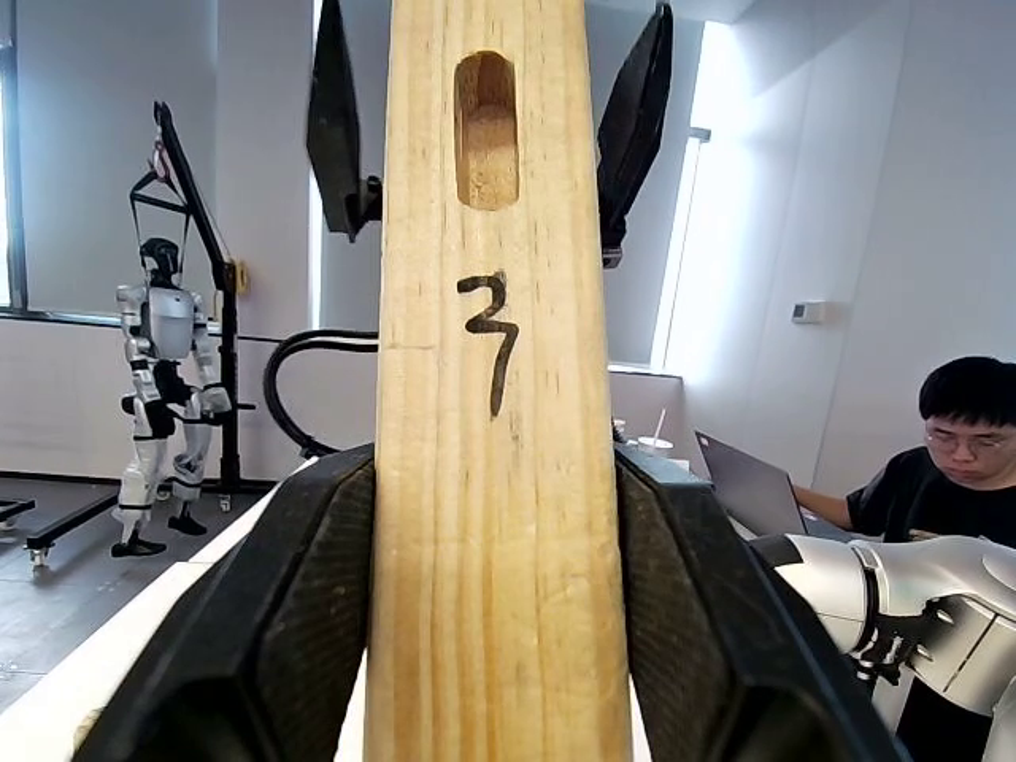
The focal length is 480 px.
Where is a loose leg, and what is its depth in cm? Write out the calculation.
Position in the image: (494, 478)
Edge pixels: (378, 380), (608, 380)
Size in the image = 608 - 378 = 230 px
True size ≈ 4.0 cm
Distance = focal length × true size / size in the image = 480 × 4.0 / 230 = 8.3 cm
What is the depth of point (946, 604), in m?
0.274
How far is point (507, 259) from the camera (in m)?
0.086
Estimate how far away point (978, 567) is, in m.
0.274
